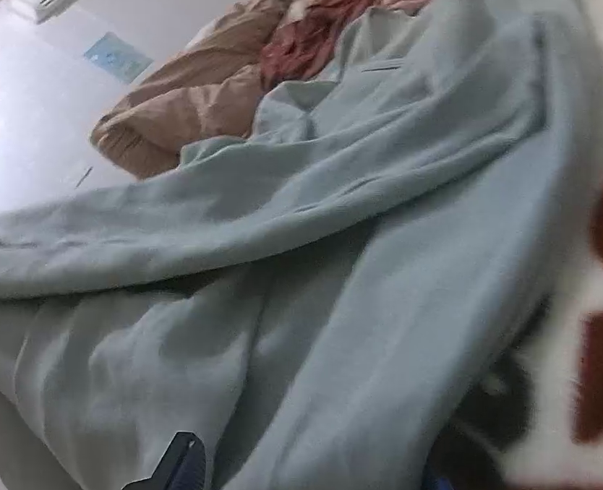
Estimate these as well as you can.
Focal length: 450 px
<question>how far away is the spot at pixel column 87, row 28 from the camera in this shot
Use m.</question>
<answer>2.624 m.</answer>
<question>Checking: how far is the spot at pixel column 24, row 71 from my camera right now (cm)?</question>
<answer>234.7 cm or so.</answer>
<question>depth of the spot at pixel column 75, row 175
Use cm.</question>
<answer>Close to 240.9 cm.</answer>
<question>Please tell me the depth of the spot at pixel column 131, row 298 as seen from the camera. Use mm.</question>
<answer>171 mm or so.</answer>
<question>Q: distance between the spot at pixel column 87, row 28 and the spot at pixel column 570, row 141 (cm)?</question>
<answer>Roughly 334.4 cm.</answer>
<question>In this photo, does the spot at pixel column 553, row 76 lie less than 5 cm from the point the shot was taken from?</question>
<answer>Nope.</answer>
